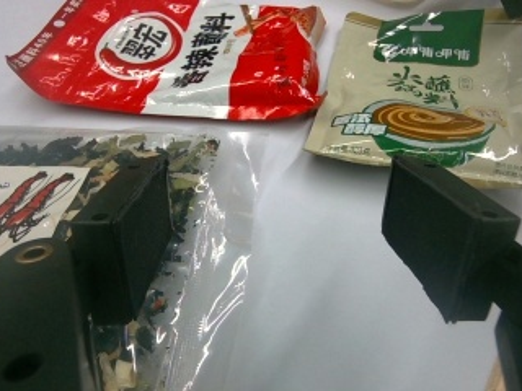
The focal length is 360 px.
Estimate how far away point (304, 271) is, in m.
0.17
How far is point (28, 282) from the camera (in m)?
0.06
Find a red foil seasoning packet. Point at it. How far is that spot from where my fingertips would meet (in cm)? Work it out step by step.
Where the fingertips would meet: at (271, 180), depth ~ 10.8 cm
Red foil seasoning packet: at (180, 57), depth ~ 27.1 cm
Ahead = object depth - fingertip depth = 27.1 - 10.8 = 16.3 cm
Right of the fingertips ~ -6.3 cm
Down from the fingertips ~ -10.2 cm
Straight-line distance = sqrt(ahead**2 + right**2 + down**2) = sqrt(16.3**2 + (-6.3)**2 + (-10.2)**2) = 20.2 cm
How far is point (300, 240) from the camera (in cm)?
17.9
